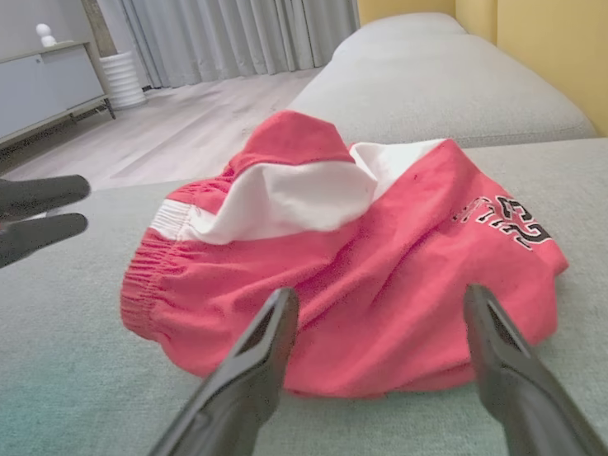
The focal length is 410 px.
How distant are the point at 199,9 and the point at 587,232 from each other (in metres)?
3.991

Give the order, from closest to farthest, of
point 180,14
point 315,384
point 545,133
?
point 315,384 → point 545,133 → point 180,14

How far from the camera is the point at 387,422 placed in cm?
16.5

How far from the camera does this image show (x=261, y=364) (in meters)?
0.084

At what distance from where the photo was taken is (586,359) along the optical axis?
16.4 cm

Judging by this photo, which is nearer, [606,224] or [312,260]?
[312,260]

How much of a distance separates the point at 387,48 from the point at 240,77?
286.3cm

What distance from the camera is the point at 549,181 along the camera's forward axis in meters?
0.309

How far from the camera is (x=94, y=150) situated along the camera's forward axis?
241.6cm

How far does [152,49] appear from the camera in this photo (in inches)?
153.07

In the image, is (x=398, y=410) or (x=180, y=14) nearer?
(x=398, y=410)

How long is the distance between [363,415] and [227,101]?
301.9 cm

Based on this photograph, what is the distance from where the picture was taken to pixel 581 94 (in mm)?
653

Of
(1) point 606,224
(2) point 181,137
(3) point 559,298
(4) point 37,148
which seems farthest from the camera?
(4) point 37,148

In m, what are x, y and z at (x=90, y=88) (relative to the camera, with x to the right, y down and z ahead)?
(-1.333, -0.874, 2.895)

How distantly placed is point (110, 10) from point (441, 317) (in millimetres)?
4234

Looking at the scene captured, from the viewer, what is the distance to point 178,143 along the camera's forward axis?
2207mm

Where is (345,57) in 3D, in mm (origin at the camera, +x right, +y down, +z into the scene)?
(126, -507, 1255)

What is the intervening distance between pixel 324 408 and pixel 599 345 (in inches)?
5.24

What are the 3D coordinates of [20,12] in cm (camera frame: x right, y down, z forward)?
(-173.5, -132.3, 287.5)

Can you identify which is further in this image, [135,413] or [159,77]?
[159,77]

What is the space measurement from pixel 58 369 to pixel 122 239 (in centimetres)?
13.9

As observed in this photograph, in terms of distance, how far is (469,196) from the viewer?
216mm
